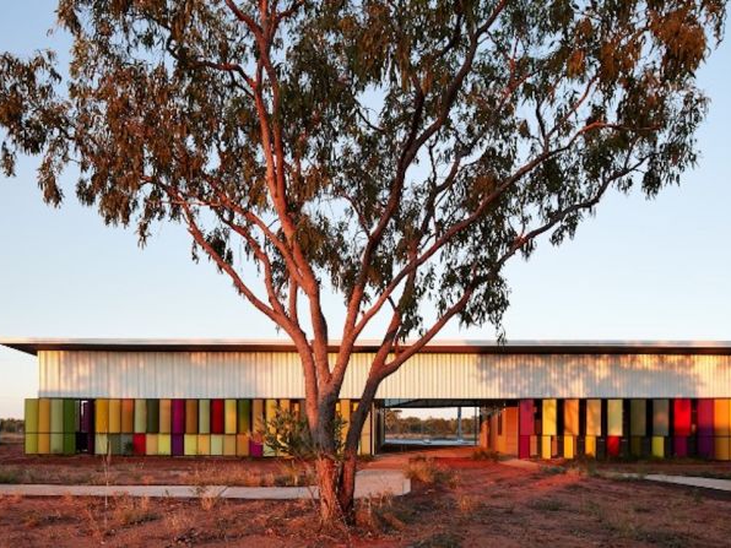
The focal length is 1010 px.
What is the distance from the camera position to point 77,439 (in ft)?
121

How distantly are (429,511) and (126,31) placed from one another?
10.1 meters

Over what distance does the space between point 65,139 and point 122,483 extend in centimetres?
924

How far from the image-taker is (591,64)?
1631 centimetres

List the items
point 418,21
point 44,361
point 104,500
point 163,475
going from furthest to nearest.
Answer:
point 44,361, point 163,475, point 104,500, point 418,21

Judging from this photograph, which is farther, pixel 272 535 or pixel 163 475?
pixel 163 475

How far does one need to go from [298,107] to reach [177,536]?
6.78 m

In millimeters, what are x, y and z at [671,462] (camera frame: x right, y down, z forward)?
(10865, 6706, 35897)

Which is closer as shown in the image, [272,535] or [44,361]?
[272,535]

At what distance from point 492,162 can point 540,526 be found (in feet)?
20.3

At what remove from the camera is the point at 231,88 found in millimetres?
17676

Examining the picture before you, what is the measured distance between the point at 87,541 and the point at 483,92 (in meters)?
9.71

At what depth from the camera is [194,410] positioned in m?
36.4

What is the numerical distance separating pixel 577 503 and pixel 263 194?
9070 millimetres

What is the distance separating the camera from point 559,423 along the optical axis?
36.8 m

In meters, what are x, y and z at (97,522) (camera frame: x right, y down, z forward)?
(-4.27, 3.97, 16.06)

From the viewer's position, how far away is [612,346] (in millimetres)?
34573

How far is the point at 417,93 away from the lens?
1561cm

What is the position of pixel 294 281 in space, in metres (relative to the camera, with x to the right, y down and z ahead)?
(-1.15, 0.12, 16.42)

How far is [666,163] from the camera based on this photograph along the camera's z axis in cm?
1745

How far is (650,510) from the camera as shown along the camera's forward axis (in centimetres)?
1926

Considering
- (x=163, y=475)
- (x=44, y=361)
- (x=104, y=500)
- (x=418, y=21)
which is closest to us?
(x=418, y=21)

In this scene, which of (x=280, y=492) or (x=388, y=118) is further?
(x=280, y=492)
